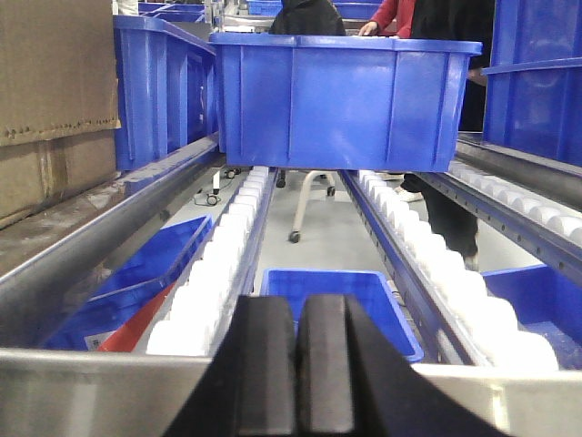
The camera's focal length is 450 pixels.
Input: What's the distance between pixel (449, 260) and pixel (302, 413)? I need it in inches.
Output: Going straight from pixel (449, 260) to pixel (302, 413) covers 10.4 in.
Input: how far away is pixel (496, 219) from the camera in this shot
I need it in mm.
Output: Pixel (496, 219) sits 472 mm from the camera.
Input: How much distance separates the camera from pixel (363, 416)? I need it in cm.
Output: Pixel (363, 416) appears at a camera distance of 7.5 cm.
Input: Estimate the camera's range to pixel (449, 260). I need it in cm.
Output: The distance from the camera to pixel (449, 260) is 31.7 cm.
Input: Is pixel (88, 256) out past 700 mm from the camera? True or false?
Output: False
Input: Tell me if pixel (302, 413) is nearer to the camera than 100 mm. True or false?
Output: True
